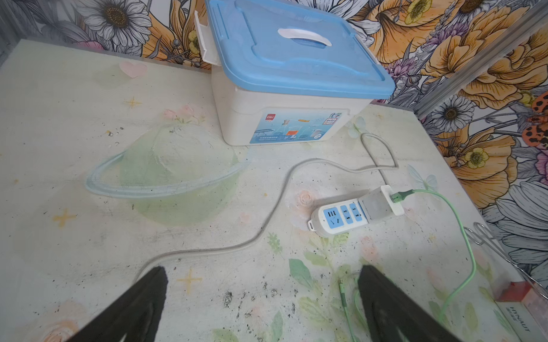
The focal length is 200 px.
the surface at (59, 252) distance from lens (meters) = 0.24
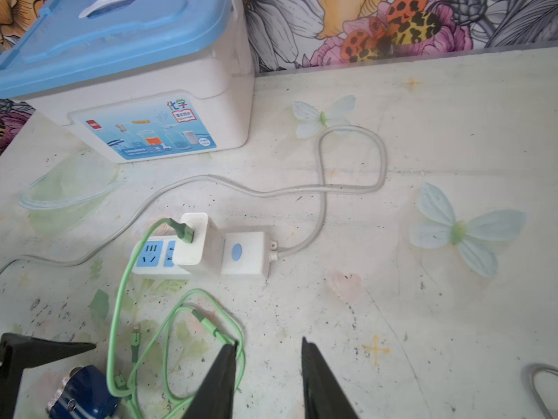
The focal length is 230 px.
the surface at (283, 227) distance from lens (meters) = 0.33
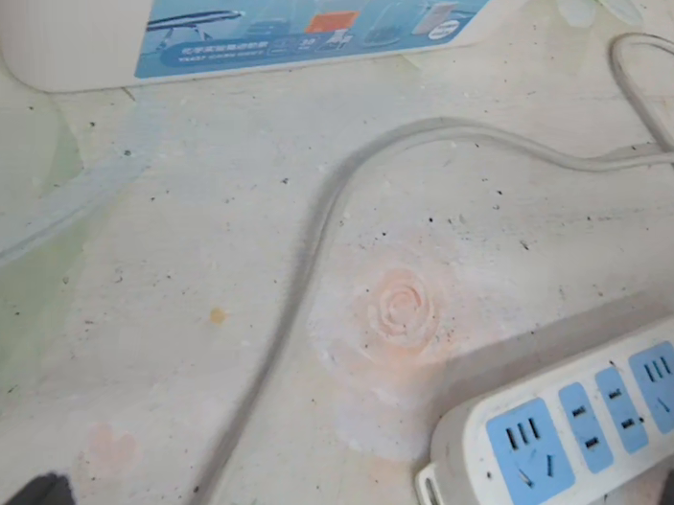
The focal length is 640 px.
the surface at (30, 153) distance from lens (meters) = 0.27
